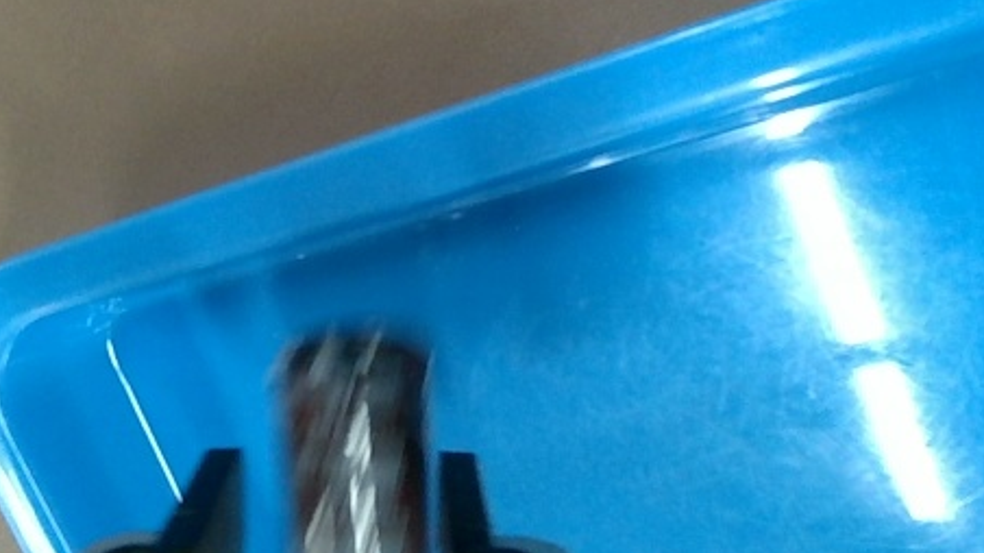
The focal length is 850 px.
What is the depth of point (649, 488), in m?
0.186
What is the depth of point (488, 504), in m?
0.196
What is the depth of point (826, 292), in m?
0.165
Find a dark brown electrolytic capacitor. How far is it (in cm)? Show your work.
Location: (351, 386)
Opposite edges: (290, 477), (425, 477)
Apparent size = 425 - 290 = 135 px
True size ≈ 2.4 cm
Distance from the camera = focal length · true size / apparent size = 850 · 2.4 / 135 = 15.1 cm
